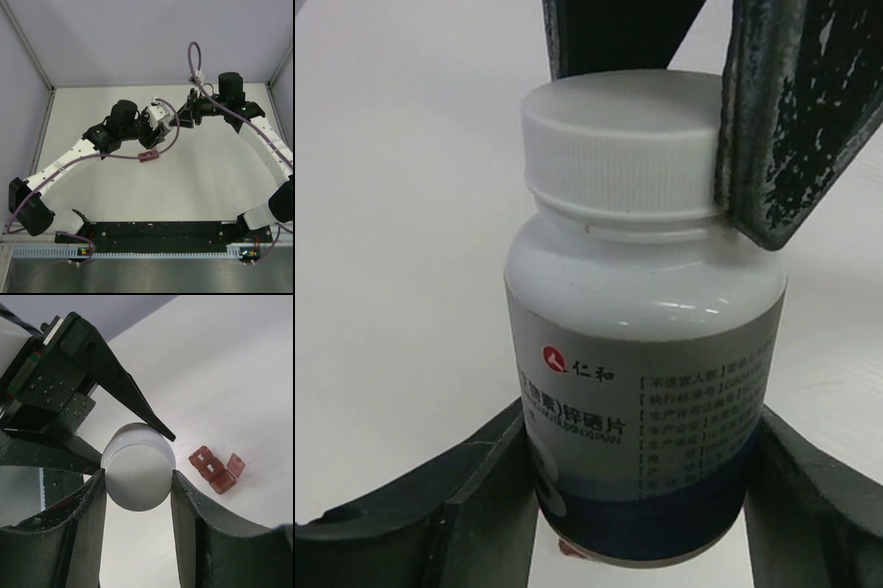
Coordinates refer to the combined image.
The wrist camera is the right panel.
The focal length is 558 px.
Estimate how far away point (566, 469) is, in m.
0.102
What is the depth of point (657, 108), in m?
0.079
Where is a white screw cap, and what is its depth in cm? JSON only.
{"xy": [627, 135], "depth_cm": 7.2}
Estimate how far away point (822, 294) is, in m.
0.386
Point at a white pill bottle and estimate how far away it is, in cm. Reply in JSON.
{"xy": [644, 356], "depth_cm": 8.3}
